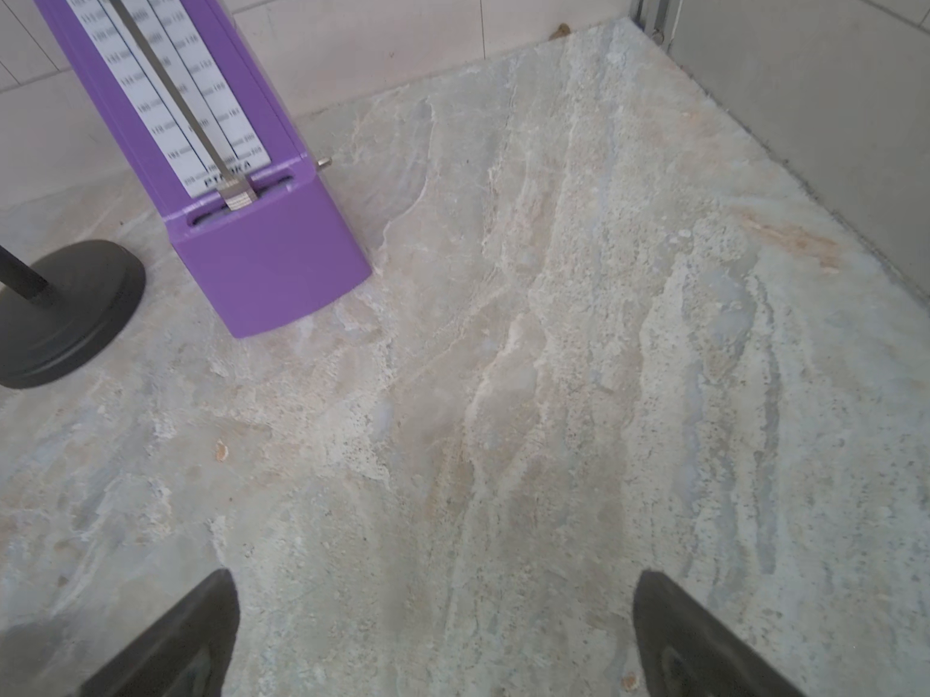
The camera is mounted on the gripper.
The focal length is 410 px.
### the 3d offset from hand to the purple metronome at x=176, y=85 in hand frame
116 millimetres to the left, 108 millimetres up and 148 millimetres forward, gripper frame.

